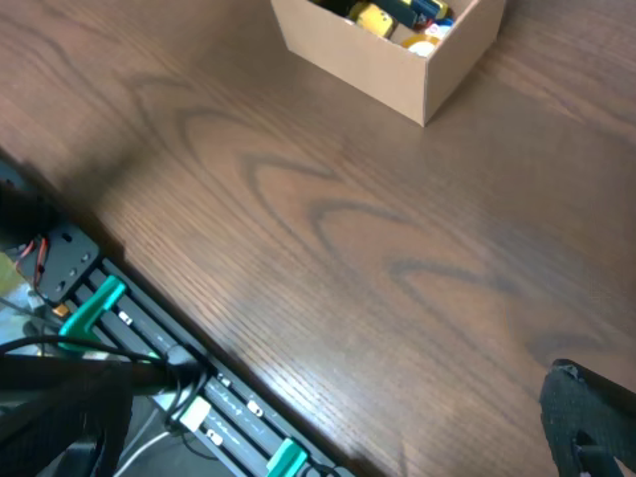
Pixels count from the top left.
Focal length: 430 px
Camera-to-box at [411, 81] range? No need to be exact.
39 cm

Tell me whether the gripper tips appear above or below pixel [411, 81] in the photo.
below

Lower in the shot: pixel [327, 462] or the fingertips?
pixel [327, 462]

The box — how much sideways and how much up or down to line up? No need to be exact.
right 7 cm / up 4 cm

